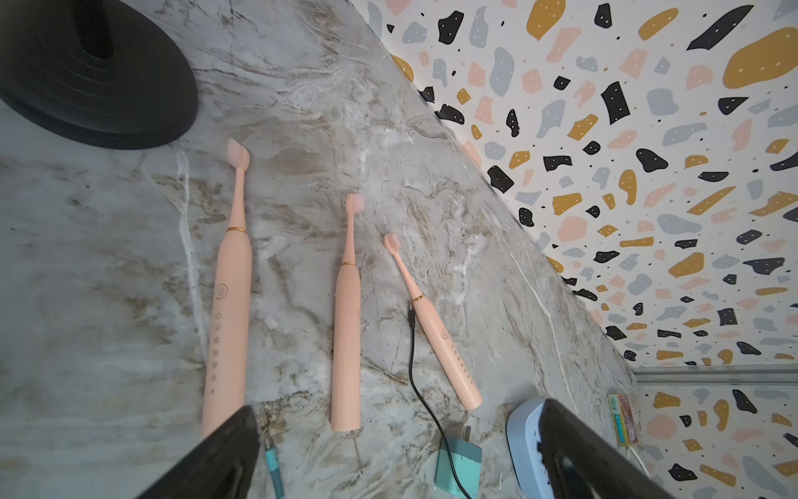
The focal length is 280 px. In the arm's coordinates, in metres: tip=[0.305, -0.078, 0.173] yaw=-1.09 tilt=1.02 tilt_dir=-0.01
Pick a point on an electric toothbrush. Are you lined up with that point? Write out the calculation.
Electric toothbrush: pixel (440, 346)
Where the gripper would land if lowered straight down: (264, 397)
Offset right in the image ≈ 0.174 m
Offset up in the image ≈ 0.044 m
Image right, in the arm's axes = (cos(yaw), sin(yaw)) = (cos(-1.09), sin(-1.09)) = (0.462, -0.887)
Image up, in the arm's axes = (-sin(yaw), cos(yaw)) = (0.887, 0.462)
Move = offset right × image right + offset up × image up = 0.174 × (0.462, -0.887) + 0.044 × (0.887, 0.462) = (0.119, -0.134) m
New position = tip + move = (0.305, -0.078) + (0.119, -0.134) = (0.424, -0.212) m
Length of the move = √(0.119² + (-0.134)²) = 0.179 m
Lined up (within 0.02 m)? 0.179 ≥ 0.02, so no
